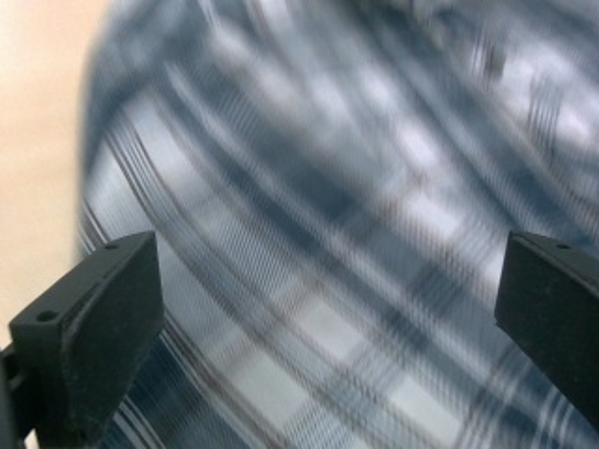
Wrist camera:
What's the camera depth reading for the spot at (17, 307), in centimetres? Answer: 13.1
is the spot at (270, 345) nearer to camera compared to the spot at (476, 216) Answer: yes
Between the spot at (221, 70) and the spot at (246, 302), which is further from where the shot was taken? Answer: spot at (221, 70)
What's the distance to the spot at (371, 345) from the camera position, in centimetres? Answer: 13.7
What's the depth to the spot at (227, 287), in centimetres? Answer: 13.8
